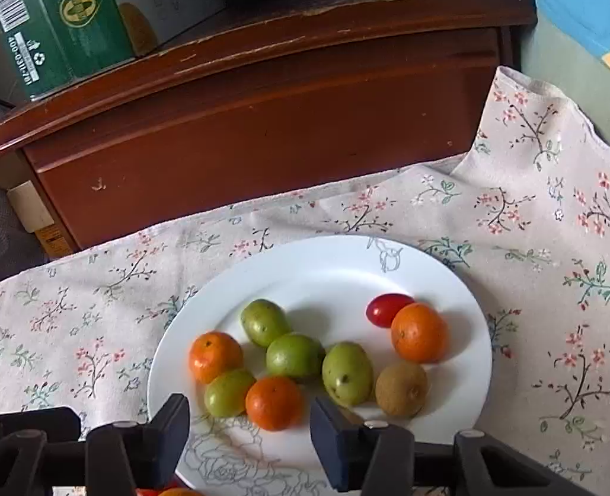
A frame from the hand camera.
[request] Report the depth value at the point at column 395, row 38.
A. 0.311 meters B. 0.474 meters C. 0.204 meters D. 0.723 meters
[reply] A. 0.311 meters
[request] Tell me the distance between the camera and the point at column 566, row 464.
A. 0.170 meters B. 0.323 meters C. 0.089 meters D. 0.047 meters
[reply] A. 0.170 meters
[request] How much distance lies between the point at column 272, row 283 and the point at column 331, row 27, point to point?
A. 0.191 meters B. 0.291 meters
[reply] A. 0.191 meters
[request] what is distance of the point at column 207, row 219 to the camera
A. 0.394 meters B. 0.572 meters C. 0.187 meters D. 0.271 meters
[reply] A. 0.394 meters
[request] i need the depth for the point at column 331, row 27
A. 0.292 meters B. 0.180 meters
[reply] A. 0.292 meters
[request] What's the z-distance of the point at column 430, row 339 from the camera?
A. 0.222 meters B. 0.109 meters
[reply] A. 0.222 meters
